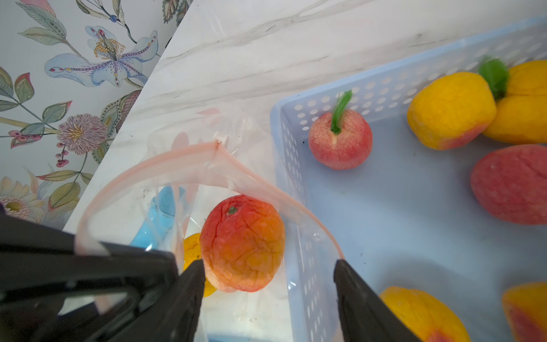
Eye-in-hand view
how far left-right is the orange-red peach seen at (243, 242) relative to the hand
left: 1.7 cm
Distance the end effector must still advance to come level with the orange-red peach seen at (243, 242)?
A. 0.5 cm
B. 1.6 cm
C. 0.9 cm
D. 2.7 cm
D.
